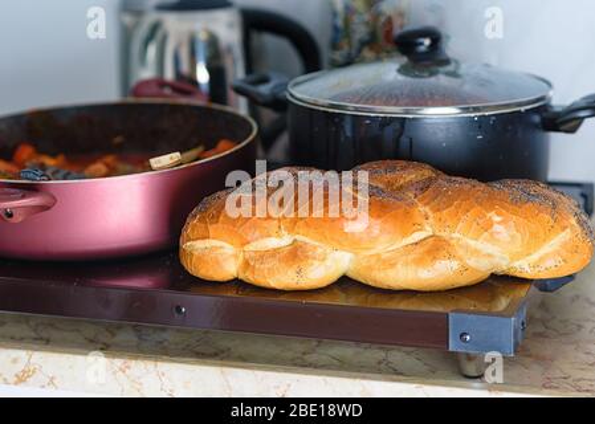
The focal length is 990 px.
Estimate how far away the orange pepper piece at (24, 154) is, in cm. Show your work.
Edge pixels: (33, 146), (15, 164)
Real size ≈ 3.0 cm
Size in pixels = sqrt((33 - 15)^2 + (164 - 146)^2) = 25 px
Distance = focal length * real size / size in pixels = 990 * 3.0 / 25 = 118.8 cm
